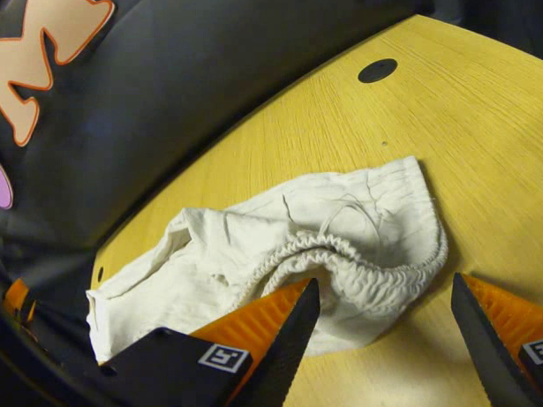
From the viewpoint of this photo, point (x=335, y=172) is 24.5 centimeters away.
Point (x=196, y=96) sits 42.1 centimeters from the camera.
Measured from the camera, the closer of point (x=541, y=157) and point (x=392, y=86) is point (x=541, y=157).
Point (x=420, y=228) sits 15.4 centimeters from the camera.
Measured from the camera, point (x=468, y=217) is 14.2 centimeters away.
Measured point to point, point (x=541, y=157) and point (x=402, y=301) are 13.9 centimeters apart.
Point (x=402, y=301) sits 13.0 centimeters from the camera.
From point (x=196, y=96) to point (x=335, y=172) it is 30.1 centimeters.
